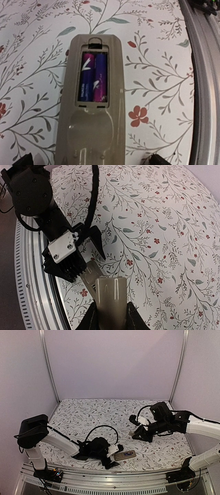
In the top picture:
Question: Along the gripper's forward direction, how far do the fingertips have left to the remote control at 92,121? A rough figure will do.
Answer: Close to 1 cm.

